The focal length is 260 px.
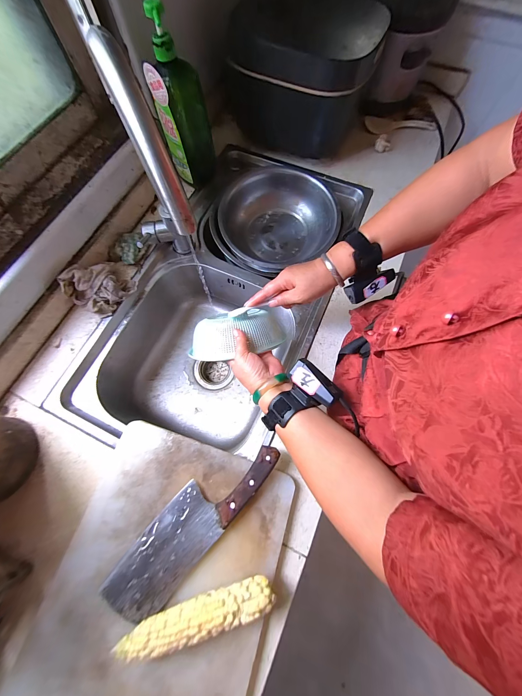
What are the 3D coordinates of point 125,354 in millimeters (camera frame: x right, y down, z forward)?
(-344, 10, 644)

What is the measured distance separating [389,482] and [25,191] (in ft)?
2.153

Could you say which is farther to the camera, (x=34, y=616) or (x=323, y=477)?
(x=34, y=616)

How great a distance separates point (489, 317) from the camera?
0.506ft

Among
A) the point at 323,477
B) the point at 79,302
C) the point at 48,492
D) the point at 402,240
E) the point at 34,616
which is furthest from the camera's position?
the point at 79,302

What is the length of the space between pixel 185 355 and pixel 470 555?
24.64 inches

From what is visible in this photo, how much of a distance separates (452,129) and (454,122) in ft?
0.049

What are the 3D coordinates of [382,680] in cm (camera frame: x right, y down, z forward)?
(42.4, 115.9, 97.8)

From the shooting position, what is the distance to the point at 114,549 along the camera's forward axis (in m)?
0.386

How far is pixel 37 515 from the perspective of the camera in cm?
42.0

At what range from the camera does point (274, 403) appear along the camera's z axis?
13.50 inches

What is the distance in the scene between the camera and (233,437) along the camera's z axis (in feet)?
1.990

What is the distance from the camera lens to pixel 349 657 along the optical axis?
1025 millimetres

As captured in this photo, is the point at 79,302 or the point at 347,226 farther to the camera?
the point at 347,226

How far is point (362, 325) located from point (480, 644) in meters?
0.307

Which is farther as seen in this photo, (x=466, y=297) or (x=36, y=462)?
(x=36, y=462)

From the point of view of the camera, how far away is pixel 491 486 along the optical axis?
13.4cm

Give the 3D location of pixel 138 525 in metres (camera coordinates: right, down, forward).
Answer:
(-0.183, 0.261, 0.394)

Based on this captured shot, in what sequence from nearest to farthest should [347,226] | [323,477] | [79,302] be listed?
[323,477] < [79,302] < [347,226]

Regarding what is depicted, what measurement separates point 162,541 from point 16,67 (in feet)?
2.316

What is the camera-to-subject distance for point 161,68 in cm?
40.5

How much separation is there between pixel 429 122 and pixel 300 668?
181.4cm

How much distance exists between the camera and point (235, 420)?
2.073 ft
